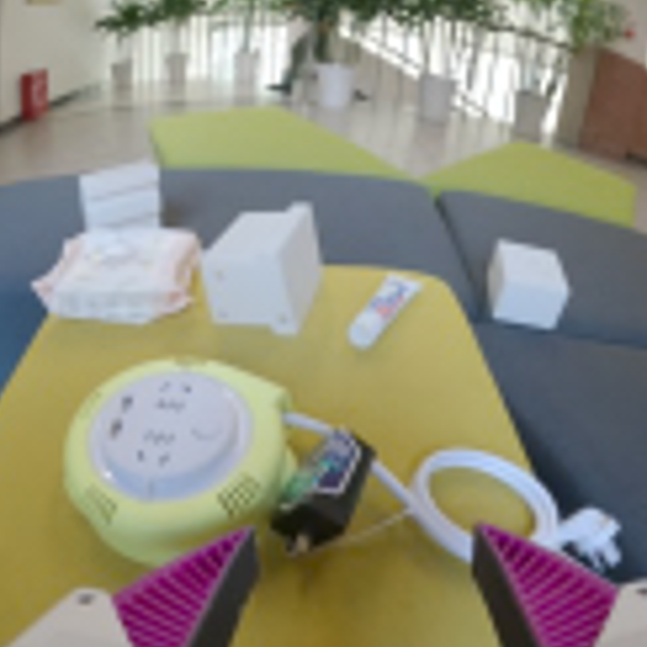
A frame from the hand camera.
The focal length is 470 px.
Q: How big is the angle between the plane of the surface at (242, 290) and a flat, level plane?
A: approx. 88°
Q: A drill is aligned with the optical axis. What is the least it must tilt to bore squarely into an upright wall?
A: approx. 36°
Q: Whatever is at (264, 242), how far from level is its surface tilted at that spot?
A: approx. 12°
